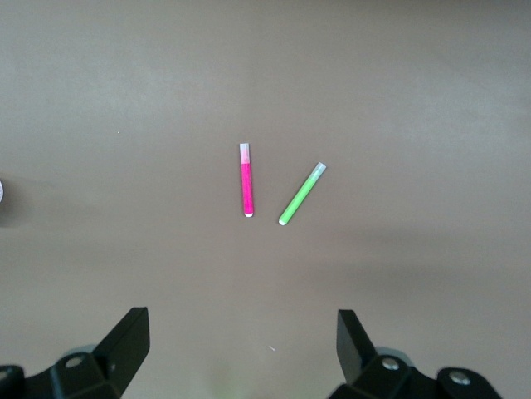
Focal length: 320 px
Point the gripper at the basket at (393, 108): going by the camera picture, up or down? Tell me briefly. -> I don't see any basket in this image.
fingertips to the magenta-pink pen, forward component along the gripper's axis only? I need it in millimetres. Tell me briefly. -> The magenta-pink pen is 424 mm ahead.
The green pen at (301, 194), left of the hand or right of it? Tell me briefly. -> That's right.
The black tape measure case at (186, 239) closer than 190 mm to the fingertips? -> I can't spot any black tape measure case.
